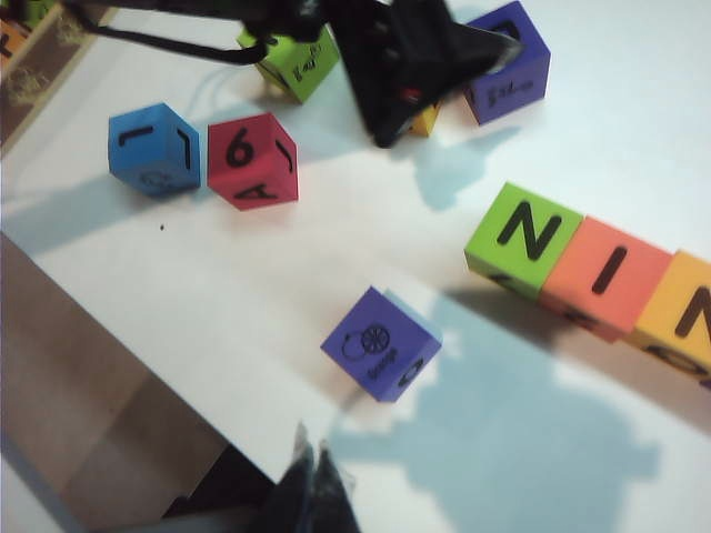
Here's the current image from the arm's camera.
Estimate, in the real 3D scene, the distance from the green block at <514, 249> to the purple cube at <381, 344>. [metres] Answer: 0.100m
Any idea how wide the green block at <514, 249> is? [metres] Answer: 0.050m
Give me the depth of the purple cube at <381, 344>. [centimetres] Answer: 31.5cm
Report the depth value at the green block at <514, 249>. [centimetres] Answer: 30.7cm
